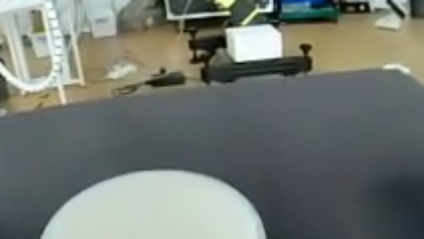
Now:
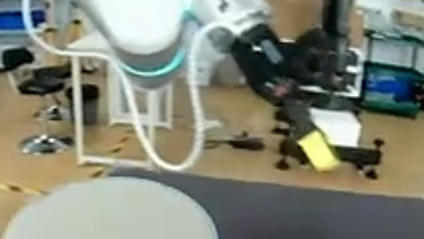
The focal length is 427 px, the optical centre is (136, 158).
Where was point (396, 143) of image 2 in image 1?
[323, 47]
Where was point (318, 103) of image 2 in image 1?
[234, 21]
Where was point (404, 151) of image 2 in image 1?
[333, 53]
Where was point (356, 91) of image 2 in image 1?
[270, 5]
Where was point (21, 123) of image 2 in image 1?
out of view
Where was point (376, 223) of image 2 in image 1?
[332, 105]
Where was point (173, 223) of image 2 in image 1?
moved
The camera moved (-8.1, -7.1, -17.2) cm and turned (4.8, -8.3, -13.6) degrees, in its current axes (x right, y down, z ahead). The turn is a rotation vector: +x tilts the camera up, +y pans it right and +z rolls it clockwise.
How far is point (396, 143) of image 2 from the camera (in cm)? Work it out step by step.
In image 1: (323, 47)
Lens distortion: too large to triangulate
Depth ≈ 288.3 cm
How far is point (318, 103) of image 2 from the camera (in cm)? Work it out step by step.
In image 1: (234, 21)
Lens distortion: too large to triangulate
Depth ≈ 256.1 cm
